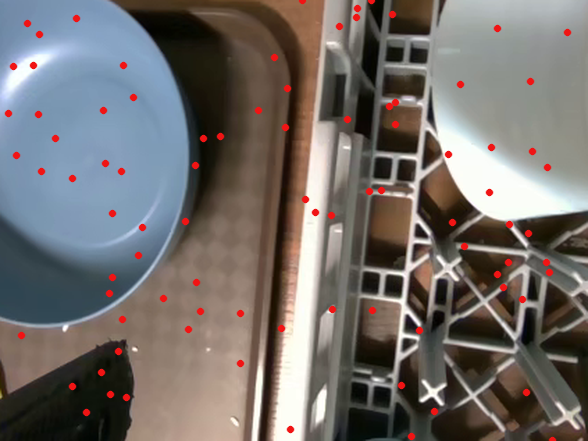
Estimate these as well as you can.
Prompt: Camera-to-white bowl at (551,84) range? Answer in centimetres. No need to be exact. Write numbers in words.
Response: fourteen centimetres

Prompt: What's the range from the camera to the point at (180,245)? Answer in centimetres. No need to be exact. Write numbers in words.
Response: thirty-one centimetres

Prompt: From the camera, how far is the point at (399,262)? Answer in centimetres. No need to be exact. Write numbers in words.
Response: twenty-six centimetres

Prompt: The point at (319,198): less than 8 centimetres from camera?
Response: no

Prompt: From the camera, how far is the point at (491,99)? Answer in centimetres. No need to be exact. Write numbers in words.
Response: fifteen centimetres

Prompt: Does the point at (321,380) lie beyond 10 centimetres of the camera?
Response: yes

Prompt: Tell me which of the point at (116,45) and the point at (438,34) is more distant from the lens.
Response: the point at (116,45)

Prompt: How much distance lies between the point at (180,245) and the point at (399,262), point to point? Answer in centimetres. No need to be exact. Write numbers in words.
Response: fifteen centimetres

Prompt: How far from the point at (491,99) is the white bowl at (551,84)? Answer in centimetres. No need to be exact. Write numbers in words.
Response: two centimetres

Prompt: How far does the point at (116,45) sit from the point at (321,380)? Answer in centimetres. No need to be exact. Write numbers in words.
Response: twenty-four centimetres

